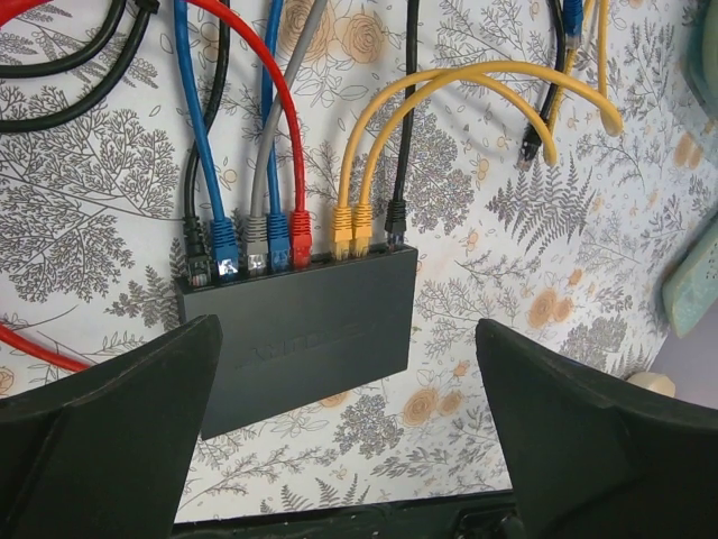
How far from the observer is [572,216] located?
0.435 m

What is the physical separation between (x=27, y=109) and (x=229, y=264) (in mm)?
114

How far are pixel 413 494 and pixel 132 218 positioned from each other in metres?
0.387

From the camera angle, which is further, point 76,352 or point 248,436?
point 248,436

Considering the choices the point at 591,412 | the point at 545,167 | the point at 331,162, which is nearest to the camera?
the point at 591,412

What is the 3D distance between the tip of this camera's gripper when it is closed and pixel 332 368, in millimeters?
160

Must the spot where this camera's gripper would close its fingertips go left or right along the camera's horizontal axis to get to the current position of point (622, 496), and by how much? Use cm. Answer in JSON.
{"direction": "right", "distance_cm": 4.5}

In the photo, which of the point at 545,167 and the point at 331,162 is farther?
the point at 545,167

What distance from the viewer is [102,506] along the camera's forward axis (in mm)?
81

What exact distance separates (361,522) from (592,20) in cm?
49.2

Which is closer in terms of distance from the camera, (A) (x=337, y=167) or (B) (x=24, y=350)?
(B) (x=24, y=350)

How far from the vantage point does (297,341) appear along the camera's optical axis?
0.915 feet

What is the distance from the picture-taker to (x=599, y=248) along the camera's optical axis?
1.590ft

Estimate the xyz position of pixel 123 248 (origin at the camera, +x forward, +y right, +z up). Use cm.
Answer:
(23.0, -11.9, 1.3)

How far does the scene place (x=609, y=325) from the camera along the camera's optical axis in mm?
562

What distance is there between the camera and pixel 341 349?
30.0 cm

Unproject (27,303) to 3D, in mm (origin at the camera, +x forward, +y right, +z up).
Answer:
(216, -160, -15)

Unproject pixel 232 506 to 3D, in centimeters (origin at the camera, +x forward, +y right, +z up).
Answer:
(33.0, -8.9, -17.6)

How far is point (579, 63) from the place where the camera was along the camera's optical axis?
366 millimetres

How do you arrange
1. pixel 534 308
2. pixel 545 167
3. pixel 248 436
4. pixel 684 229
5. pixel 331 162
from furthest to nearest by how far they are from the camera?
pixel 684 229, pixel 534 308, pixel 545 167, pixel 248 436, pixel 331 162

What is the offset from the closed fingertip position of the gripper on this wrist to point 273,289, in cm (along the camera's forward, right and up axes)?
(10.8, -4.3, 0.9)

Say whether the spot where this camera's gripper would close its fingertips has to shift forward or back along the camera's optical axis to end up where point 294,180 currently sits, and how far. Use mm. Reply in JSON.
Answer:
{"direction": "forward", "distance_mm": 107}

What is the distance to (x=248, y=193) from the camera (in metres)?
0.255

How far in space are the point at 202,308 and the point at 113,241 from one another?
5.6 cm

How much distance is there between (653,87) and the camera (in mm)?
434

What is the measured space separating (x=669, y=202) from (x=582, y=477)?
0.587 metres

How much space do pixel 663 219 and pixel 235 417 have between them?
55.7 centimetres
